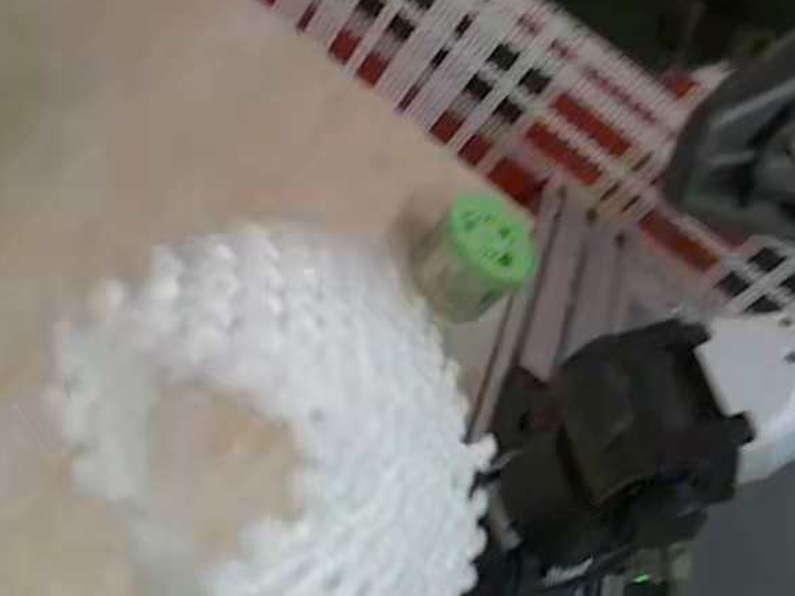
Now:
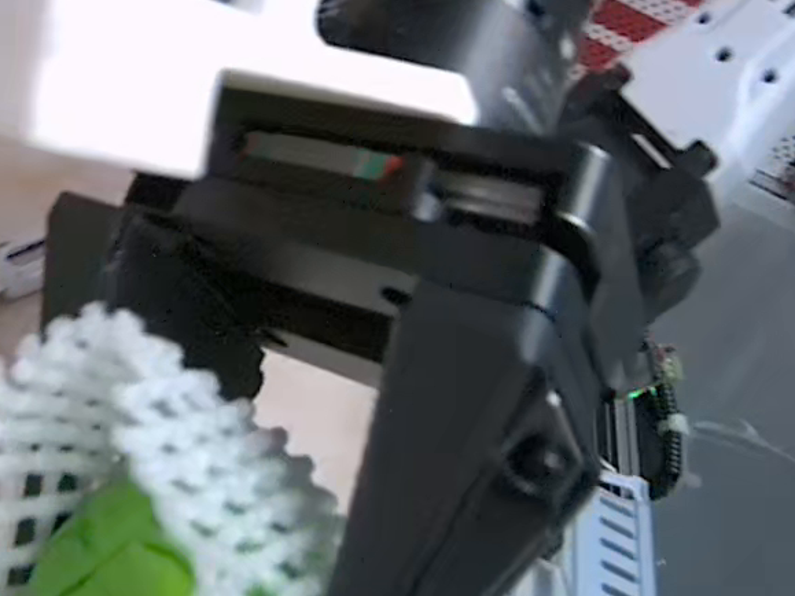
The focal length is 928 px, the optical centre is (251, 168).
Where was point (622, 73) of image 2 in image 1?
[703, 333]
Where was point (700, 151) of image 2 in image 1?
[742, 424]
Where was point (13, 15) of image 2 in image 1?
moved
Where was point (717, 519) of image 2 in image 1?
out of view
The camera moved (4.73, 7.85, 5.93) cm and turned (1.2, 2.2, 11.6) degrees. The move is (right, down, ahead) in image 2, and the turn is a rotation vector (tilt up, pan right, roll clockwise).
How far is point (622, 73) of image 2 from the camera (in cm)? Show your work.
In image 1: (703, 333)
Lens distortion: small, but non-square pixels can throw off triangulation
Depth ≈ 39.4 cm
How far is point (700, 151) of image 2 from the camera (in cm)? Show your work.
In image 1: (742, 424)
Lens distortion: small, but non-square pixels can throw off triangulation
Depth ≈ 36.5 cm
